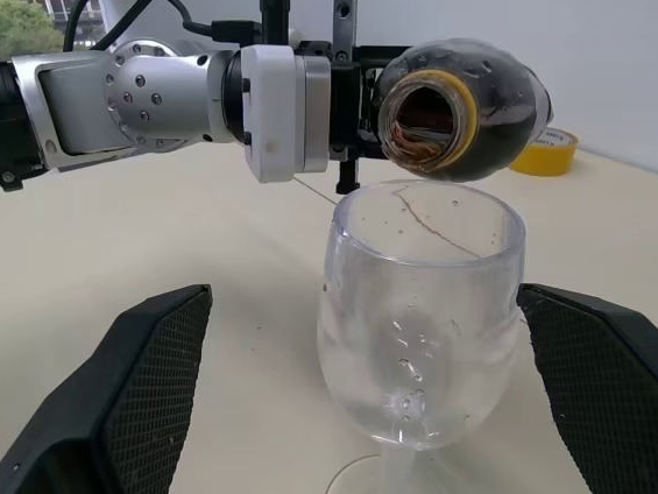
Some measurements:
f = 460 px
Estimate depth: pixel (515, 65).
Answer: 17.3 cm.
Estimate depth: pixel (21, 63).
Answer: 23.4 cm.
Estimate depth: pixel (639, 486).
Answer: 6.5 cm.
Estimate depth: pixel (585, 329).
Answer: 8.0 cm.
Estimate depth: pixel (207, 134).
Answer: 24.9 cm.
Estimate depth: pixel (323, 492).
Answer: 24.2 cm.
distance camera pixel (331, 311)
Answer: 16.5 cm.
